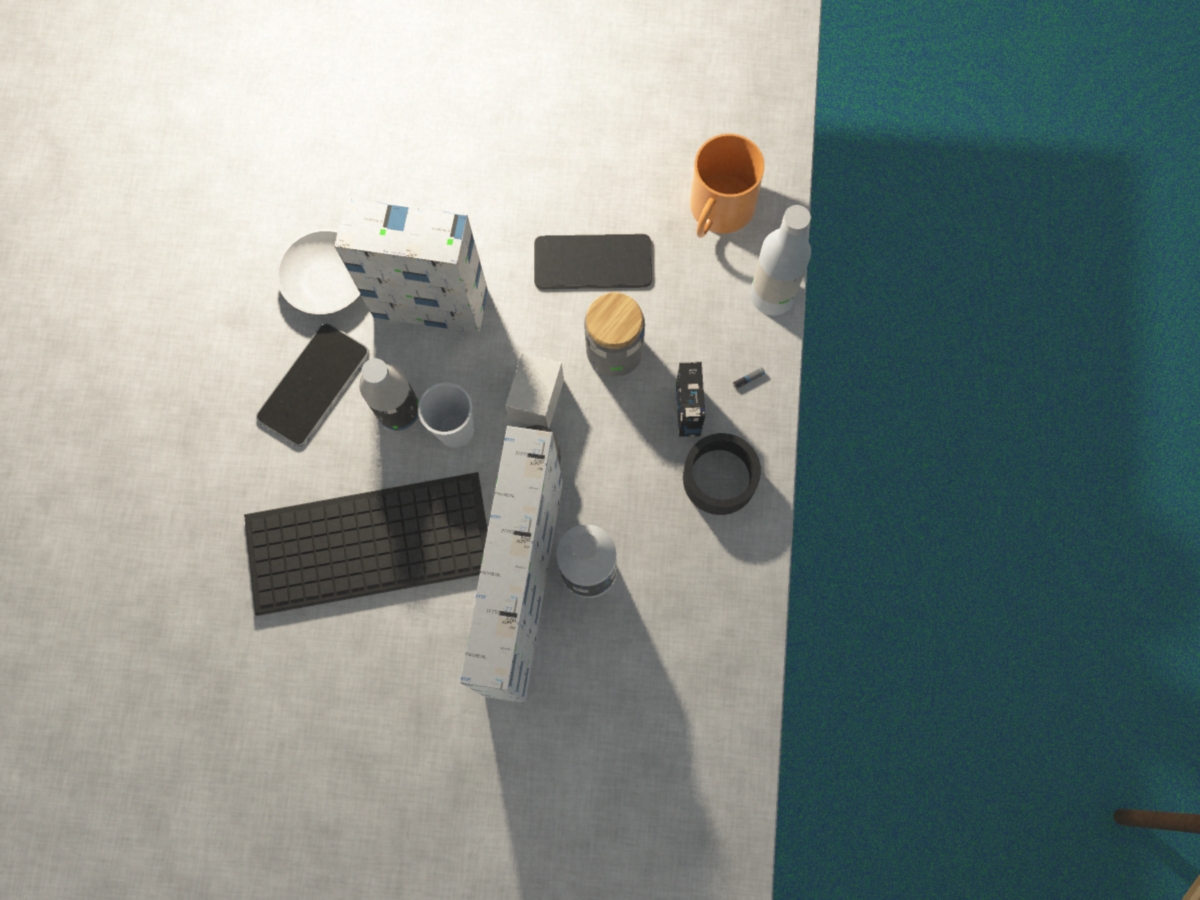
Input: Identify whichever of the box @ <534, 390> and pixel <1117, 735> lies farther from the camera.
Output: Pixel <1117, 735>, it's more distant.
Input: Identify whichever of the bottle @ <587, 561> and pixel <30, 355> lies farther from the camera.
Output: Pixel <30, 355>, it's more distant.
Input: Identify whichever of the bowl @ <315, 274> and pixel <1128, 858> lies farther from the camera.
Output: Pixel <1128, 858>, it's more distant.
